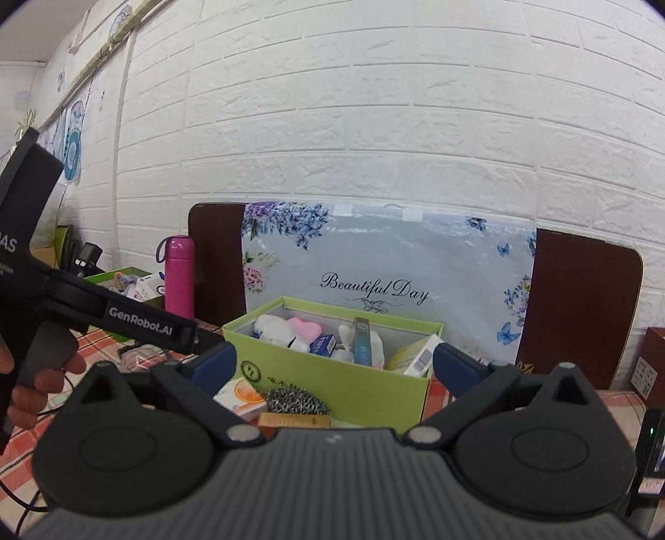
The distance of the surface at (114, 245) from the surface at (231, 406) is about 75cm.
Between the surface at (114, 245) and the surface at (398, 14), the object deeper in the scene is the surface at (114, 245).
The distance between the lens and the surface at (195, 30) is 54cm.
Along the camera's viewing axis, the surface at (489, 252) is 40cm out.
